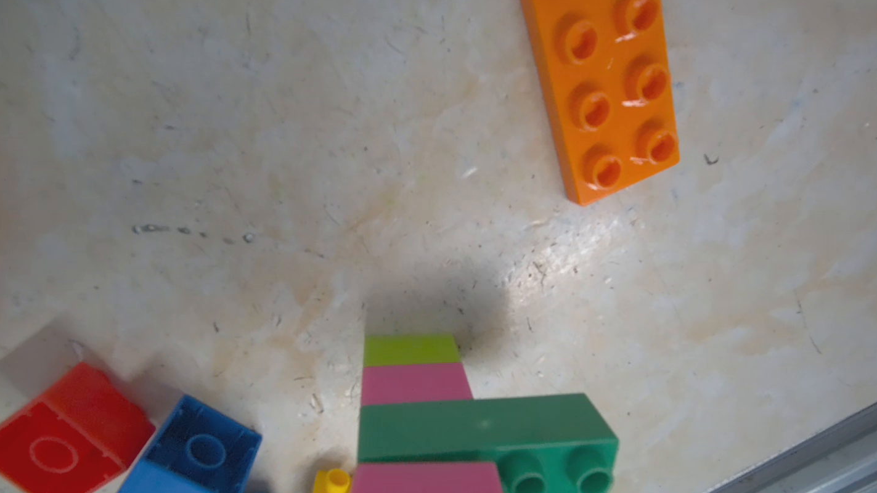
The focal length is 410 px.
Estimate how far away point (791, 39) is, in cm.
11.7
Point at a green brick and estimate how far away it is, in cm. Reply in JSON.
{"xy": [483, 433], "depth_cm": 9.9}
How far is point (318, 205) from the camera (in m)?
0.123
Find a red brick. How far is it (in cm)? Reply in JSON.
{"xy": [61, 440], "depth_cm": 12.3}
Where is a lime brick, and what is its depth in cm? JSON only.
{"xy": [410, 350], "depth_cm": 13.4}
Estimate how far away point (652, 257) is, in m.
0.140
